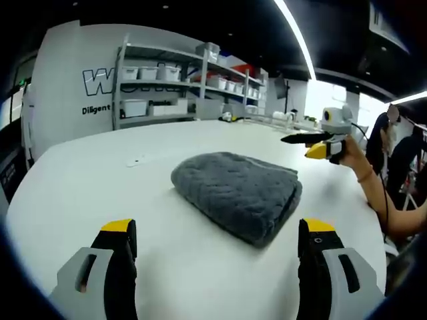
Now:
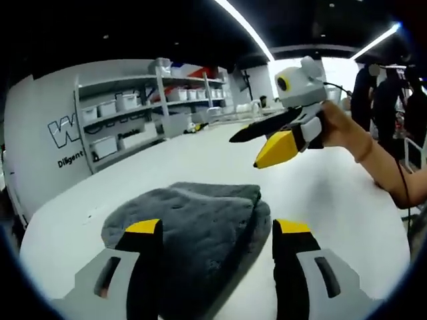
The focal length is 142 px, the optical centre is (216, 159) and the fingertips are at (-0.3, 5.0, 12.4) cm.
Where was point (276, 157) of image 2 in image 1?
[317, 154]
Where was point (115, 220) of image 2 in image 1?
[196, 163]
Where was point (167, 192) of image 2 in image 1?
[235, 156]
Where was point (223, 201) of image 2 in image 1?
[279, 171]
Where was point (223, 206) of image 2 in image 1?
[278, 174]
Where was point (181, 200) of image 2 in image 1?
[249, 164]
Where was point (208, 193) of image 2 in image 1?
[265, 165]
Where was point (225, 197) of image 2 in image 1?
[279, 169]
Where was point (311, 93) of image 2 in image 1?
[342, 128]
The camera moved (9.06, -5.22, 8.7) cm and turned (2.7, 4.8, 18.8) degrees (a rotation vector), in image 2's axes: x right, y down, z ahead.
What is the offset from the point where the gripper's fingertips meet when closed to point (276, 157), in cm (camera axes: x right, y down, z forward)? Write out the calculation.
Match in image 1: (317, 154)
Lens distortion: too large to triangulate
Depth by eye ≈ 13.3 cm
Right of the camera ≈ 6.0 cm
Down from the camera ≈ -0.3 cm
Offset = (right, down, depth) - fingertips = (6.0, -0.3, 13.3) - (-0.3, 5.0, 12.4) = (6.3, -5.3, 0.9) cm
Between the fingers? no
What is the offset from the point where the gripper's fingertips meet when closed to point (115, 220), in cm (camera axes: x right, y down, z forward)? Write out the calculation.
Match in image 1: (196, 163)
Lens distortion: too large to triangulate
Depth by eye ≈ 14.5 cm
Right of the camera ≈ -13.8 cm
Down from the camera ≈ 8.3 cm
Offset = (right, down, depth) - fingertips = (-13.8, 8.3, 14.5) - (-0.3, 5.0, 12.4) = (-13.5, 3.3, 2.1) cm
Between the fingers? no
